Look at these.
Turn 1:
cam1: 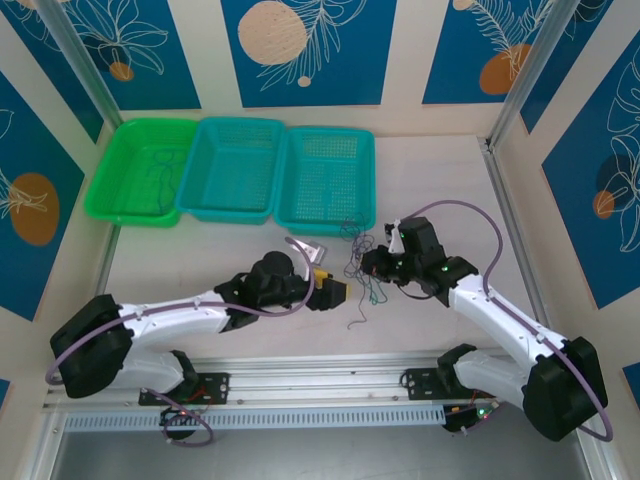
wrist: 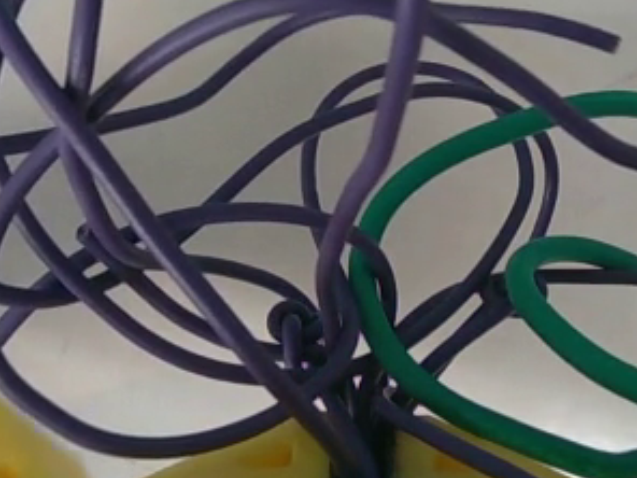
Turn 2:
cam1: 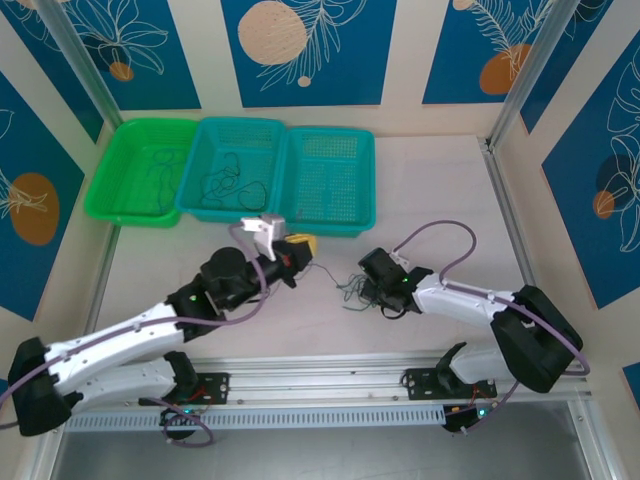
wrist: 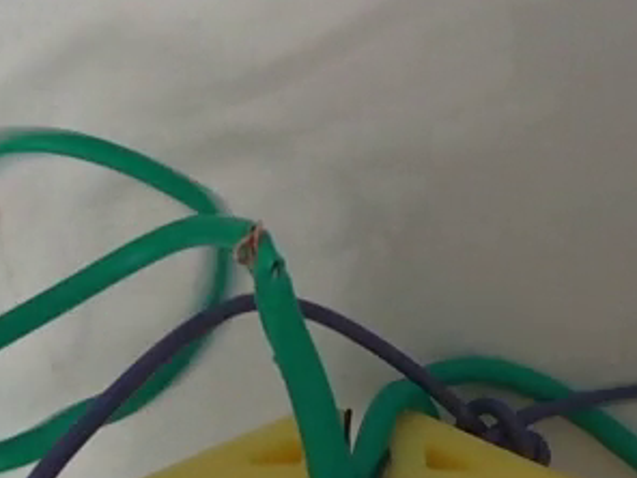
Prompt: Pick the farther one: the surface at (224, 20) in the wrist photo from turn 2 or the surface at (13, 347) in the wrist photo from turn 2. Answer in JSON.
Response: {"value": "surface at (13, 347) in the wrist photo from turn 2"}

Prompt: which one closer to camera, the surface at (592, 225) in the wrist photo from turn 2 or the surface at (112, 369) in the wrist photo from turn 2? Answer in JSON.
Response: {"value": "surface at (592, 225) in the wrist photo from turn 2"}

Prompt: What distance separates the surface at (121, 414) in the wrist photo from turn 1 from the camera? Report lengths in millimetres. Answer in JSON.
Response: {"value_mm": 396}

